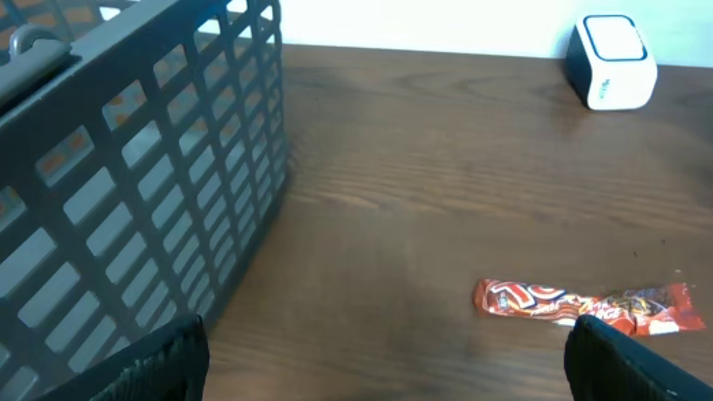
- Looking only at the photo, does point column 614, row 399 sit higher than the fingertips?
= no
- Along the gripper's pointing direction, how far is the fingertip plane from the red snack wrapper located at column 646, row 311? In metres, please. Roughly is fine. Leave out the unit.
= 0.22
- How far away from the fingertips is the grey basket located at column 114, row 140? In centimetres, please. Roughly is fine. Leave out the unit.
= 17
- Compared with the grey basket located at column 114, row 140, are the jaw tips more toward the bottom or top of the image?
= bottom
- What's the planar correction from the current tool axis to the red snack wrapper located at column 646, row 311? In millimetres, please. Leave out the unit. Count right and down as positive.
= +226, +197
